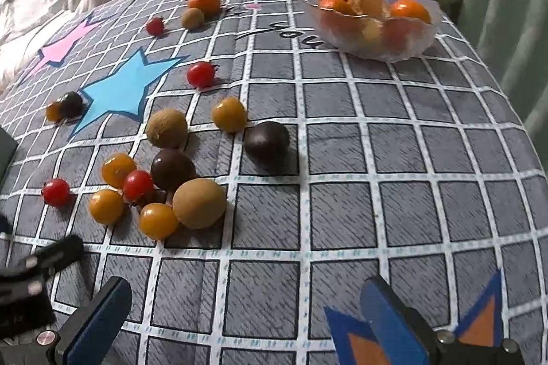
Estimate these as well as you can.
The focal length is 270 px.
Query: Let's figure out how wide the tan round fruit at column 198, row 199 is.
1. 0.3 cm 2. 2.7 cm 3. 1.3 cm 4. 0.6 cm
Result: 2
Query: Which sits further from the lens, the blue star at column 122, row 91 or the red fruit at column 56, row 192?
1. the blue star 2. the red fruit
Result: 1
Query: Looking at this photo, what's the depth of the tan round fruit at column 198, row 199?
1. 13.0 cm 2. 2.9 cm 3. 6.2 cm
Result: 1
